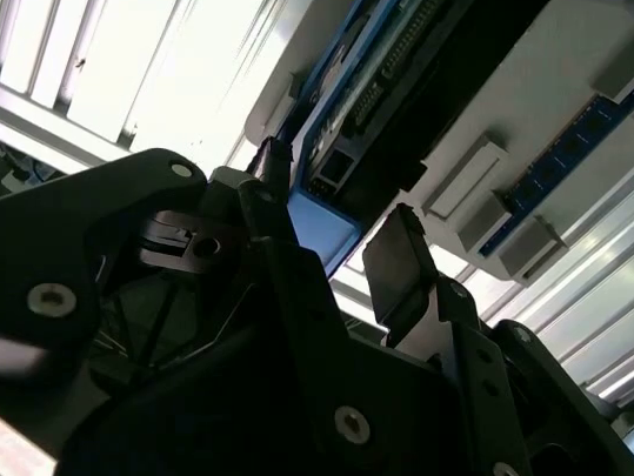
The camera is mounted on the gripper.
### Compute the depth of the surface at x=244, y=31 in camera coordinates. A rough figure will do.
244 mm

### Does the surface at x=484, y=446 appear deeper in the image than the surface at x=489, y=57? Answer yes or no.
no

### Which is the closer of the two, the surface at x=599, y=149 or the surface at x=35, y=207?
the surface at x=35, y=207

